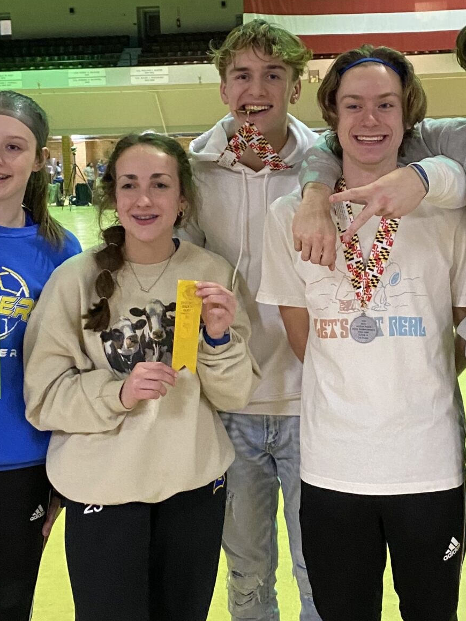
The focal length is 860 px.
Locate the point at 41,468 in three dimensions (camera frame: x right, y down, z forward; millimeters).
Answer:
(-411, 339, 1925)

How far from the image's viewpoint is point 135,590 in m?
1.83

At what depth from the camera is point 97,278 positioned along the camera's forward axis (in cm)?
184

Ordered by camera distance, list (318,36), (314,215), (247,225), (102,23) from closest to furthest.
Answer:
(314,215) < (247,225) < (318,36) < (102,23)

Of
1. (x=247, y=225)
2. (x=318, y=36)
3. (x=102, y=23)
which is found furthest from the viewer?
(x=102, y=23)

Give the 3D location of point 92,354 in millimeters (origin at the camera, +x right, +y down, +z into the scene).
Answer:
(-296, 91, 1863)

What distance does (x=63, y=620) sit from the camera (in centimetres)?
299

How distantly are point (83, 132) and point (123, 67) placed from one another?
9.50 ft

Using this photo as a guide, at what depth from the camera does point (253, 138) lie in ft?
6.84

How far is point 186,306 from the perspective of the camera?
1688 mm

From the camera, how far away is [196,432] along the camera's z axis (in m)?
1.87

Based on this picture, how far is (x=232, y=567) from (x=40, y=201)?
39.7 inches

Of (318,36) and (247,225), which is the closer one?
(247,225)

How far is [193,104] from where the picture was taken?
25.8 m

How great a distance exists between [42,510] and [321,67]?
1477cm

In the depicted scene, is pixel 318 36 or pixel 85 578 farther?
pixel 318 36

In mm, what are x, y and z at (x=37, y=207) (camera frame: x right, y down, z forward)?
(-460, -247, 2065)

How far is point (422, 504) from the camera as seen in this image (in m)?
1.76

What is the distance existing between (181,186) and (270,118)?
30cm

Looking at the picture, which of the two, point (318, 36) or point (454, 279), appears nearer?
point (454, 279)

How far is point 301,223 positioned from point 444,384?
0.45 meters

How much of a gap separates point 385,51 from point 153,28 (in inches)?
1192

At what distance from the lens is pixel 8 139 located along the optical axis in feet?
6.18
